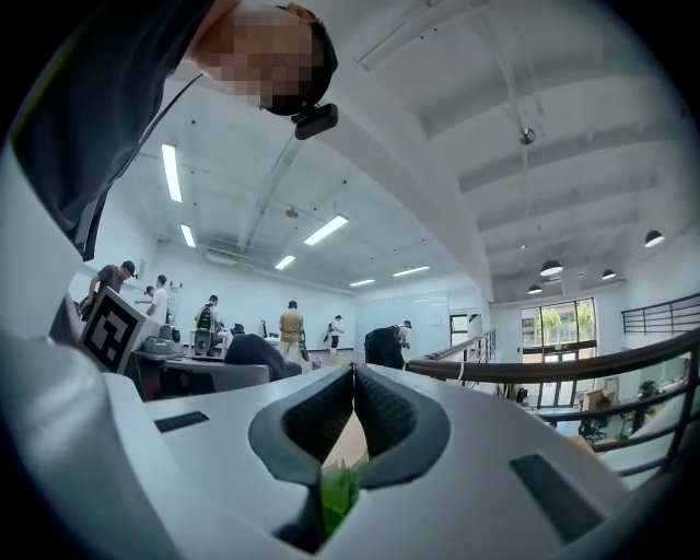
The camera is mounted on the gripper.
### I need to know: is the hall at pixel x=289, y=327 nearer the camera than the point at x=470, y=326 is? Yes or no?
no

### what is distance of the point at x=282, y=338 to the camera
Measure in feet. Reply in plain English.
About 10.0 feet.

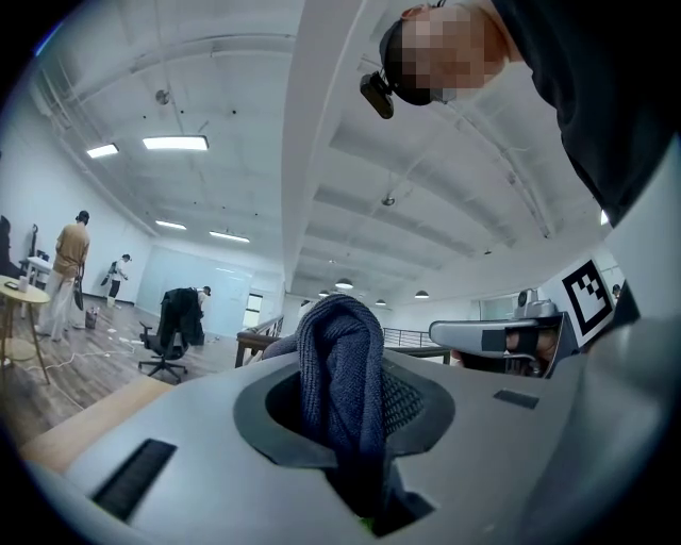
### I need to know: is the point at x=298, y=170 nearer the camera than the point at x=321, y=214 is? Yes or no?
yes

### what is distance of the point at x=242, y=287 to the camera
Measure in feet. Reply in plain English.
About 14.5 feet.

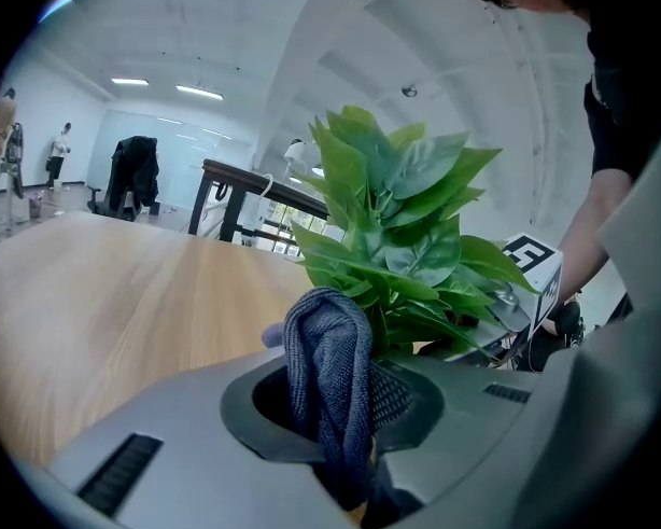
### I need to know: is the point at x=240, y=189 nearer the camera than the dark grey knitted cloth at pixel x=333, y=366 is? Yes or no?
no

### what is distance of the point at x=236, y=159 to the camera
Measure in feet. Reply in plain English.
About 11.9 feet.

